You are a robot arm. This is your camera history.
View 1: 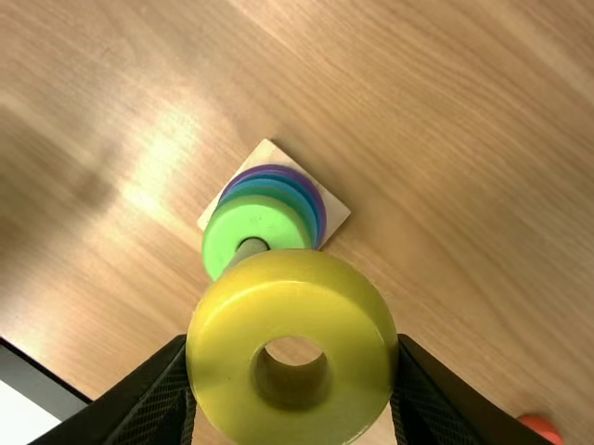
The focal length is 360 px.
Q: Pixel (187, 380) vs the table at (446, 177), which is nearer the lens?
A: Pixel (187, 380).
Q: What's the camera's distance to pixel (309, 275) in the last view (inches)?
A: 2.9in.
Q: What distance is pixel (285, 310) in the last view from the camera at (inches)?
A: 2.8in.
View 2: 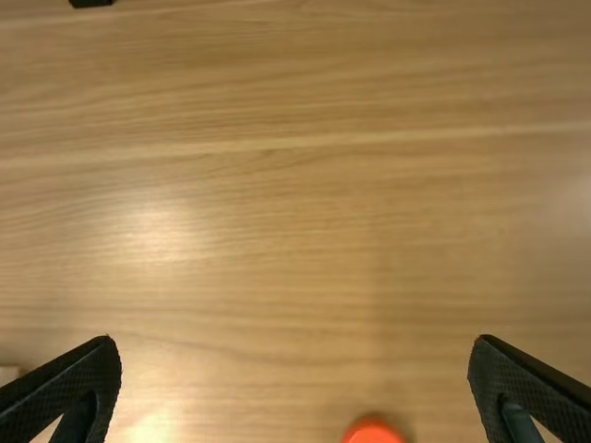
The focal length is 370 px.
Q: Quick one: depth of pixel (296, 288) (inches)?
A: 10.8in.
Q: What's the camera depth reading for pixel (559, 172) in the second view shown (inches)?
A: 11.4in.
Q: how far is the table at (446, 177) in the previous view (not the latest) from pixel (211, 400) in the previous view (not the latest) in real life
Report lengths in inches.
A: 10.0in.
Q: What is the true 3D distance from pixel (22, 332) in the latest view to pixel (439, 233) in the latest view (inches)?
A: 13.2in.
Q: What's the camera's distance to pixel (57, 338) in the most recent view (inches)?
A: 10.9in.
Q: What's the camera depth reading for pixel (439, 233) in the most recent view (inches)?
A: 11.0in.
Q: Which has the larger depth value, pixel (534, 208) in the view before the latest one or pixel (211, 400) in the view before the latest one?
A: Pixel (534, 208) in the view before the latest one.
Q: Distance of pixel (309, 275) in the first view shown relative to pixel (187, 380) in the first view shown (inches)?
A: 1.7in.
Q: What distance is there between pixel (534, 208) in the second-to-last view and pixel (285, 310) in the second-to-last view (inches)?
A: 11.2in.
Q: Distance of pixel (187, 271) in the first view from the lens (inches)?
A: 11.8in.
